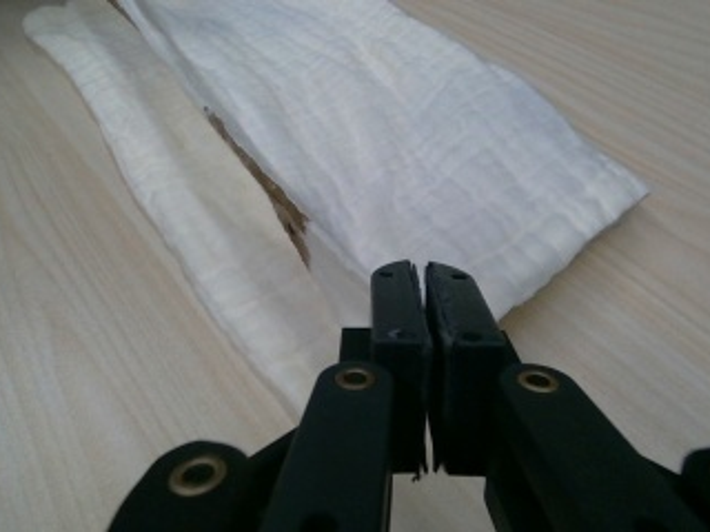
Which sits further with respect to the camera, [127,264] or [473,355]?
[127,264]

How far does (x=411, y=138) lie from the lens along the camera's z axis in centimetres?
19.4

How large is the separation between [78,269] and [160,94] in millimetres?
97

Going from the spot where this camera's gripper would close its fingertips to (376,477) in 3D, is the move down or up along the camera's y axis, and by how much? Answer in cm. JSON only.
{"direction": "down", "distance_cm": 1.6}

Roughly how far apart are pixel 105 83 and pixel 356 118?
0.13 metres

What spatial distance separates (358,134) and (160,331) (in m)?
0.11

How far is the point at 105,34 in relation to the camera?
0.846ft

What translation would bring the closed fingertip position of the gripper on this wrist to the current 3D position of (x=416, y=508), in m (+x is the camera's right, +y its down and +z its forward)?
(0.004, 0.057, 0.013)

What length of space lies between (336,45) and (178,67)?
77 millimetres

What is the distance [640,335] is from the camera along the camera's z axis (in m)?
0.15

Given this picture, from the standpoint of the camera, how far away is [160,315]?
0.16m

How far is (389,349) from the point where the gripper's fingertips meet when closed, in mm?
39

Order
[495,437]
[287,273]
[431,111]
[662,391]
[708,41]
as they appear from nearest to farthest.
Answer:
1. [495,437]
2. [662,391]
3. [287,273]
4. [431,111]
5. [708,41]

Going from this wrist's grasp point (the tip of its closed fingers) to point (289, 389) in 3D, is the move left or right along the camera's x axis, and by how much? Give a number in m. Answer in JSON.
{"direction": "left", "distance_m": 0.032}

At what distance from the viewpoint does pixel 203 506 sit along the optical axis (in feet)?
0.17

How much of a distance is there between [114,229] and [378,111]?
0.378 feet

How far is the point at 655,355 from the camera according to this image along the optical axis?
0.14 meters

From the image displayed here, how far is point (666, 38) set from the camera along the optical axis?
22.8 centimetres

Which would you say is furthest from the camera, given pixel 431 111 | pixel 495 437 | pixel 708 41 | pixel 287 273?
pixel 708 41

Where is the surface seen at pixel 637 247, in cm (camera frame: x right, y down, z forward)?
(9.9, -0.7, 16.5)

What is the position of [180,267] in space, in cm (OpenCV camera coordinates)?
(-6.2, 0.0, 17.4)

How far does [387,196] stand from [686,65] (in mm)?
159

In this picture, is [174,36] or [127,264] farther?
[174,36]

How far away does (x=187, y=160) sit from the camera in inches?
7.94

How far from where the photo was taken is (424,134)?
0.19m

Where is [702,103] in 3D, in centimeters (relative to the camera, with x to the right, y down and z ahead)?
(15.0, -7.1, 20.2)

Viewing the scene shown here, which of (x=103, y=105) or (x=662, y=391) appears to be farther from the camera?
(x=103, y=105)
